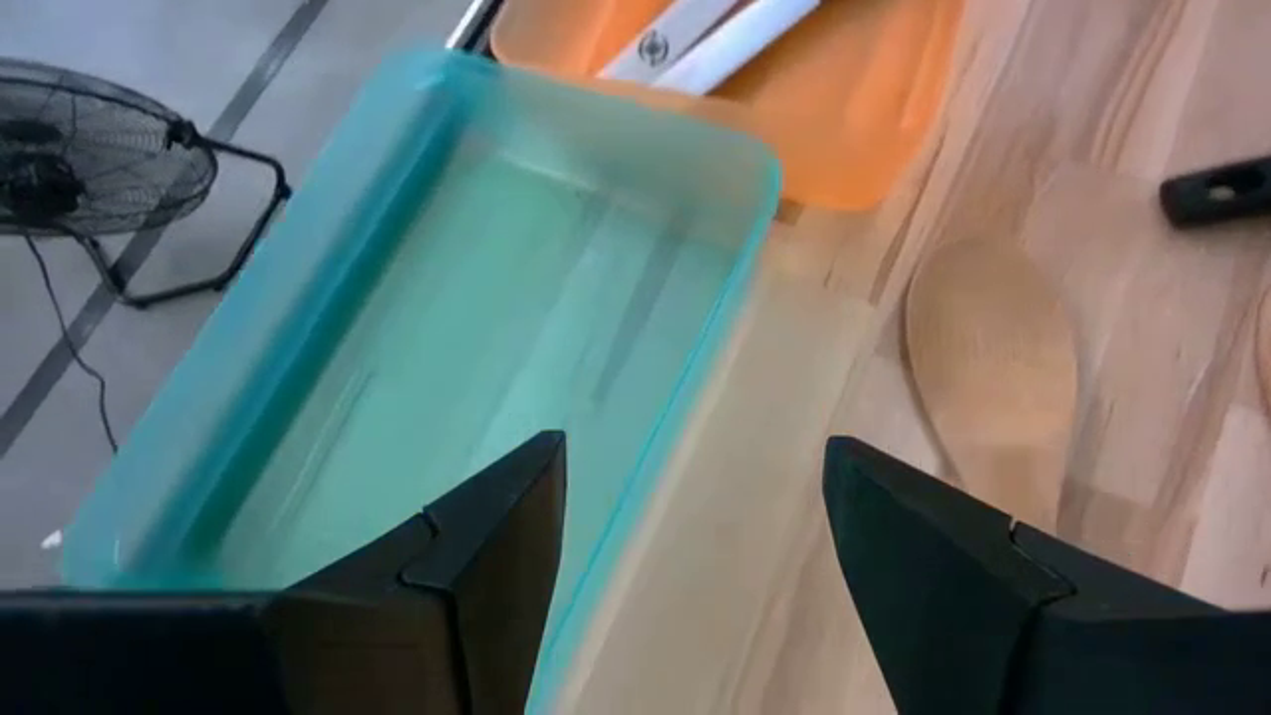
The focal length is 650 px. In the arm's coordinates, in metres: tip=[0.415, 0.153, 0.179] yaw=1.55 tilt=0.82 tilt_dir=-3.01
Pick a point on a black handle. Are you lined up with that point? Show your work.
Black handle: pixel (1220, 195)
Spot straight below the gripper: (735, 591)
Offset right in the image ≈ 0.210 m
Offset up in the image ≈ 0.145 m
Image right, in the arm's axes = (cos(yaw), sin(yaw)) = (cos(1.55), sin(1.55)) = (0.021, 1.000)
Image up, in the arm's axes = (-sin(yaw), cos(yaw)) = (-1.000, 0.021)
Move = offset right × image right + offset up × image up = 0.210 × (0.021, 1.000) + 0.145 × (-1.000, 0.021) = (-0.141, 0.213) m
Target = tip + move = (0.415, 0.153) + (-0.141, 0.213) = (0.274, 0.366) m
Distance to move = √((-0.141)² + 0.213²) = 0.255 m
Lined up (within 0.02 m)? 0.255 ≥ 0.02, so no
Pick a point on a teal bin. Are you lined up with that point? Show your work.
Teal bin: pixel (483, 298)
Spot straight below the gripper: (735, 591)
Offset right in the image ≈ -0.111 m
Offset up in the image ≈ 0.137 m
Image right, in the arm's axes = (cos(yaw), sin(yaw)) = (cos(1.55), sin(1.55)) = (0.021, 1.000)
Image up, in the arm's axes = (-sin(yaw), cos(yaw)) = (-1.000, 0.021)
Move = offset right × image right + offset up × image up = -0.111 × (0.021, 1.000) + 0.137 × (-1.000, 0.021) = (-0.139, -0.108) m
Target = tip + move = (0.415, 0.153) + (-0.139, -0.108) = (0.276, 0.045) m
Distance to move = √((-0.139)² + (-0.108)²) = 0.176 m
Lined up (within 0.02 m)? 0.176 ≥ 0.02, so no
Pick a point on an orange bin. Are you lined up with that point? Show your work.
Orange bin: pixel (837, 96)
Spot straight below the gripper: (735, 591)
Offset right in the image ≈ 0.067 m
Offset up in the image ≈ 0.227 m
Image right, in the arm's axes = (cos(yaw), sin(yaw)) = (cos(1.55), sin(1.55)) = (0.021, 1.000)
Image up, in the arm's axes = (-sin(yaw), cos(yaw)) = (-1.000, 0.021)
Move = offset right × image right + offset up × image up = 0.067 × (0.021, 1.000) + 0.227 × (-1.000, 0.021) = (-0.226, 0.072) m
Target = tip + move = (0.415, 0.153) + (-0.226, 0.072) = (0.189, 0.225) m
Distance to move = √((-0.226)² + 0.072²) = 0.237 m
Lined up (within 0.02 m)? 0.237 ≥ 0.02, so no
